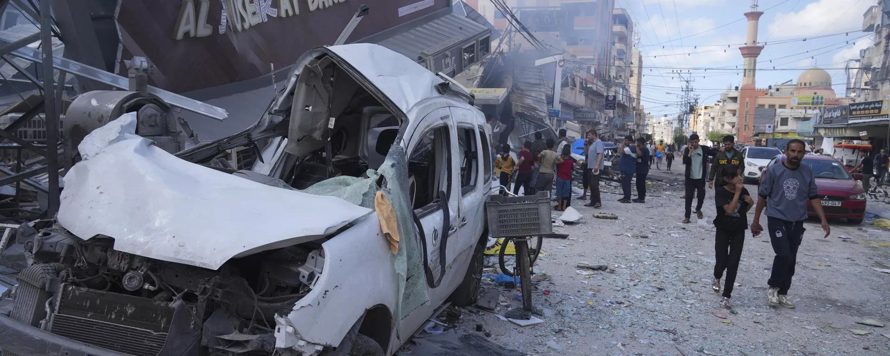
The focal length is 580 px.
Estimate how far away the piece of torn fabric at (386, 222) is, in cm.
293.2
